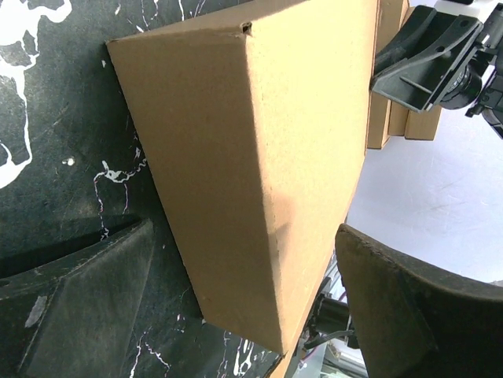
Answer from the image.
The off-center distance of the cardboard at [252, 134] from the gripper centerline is 4 millimetres to the right.
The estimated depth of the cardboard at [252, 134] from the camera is 105 millimetres.
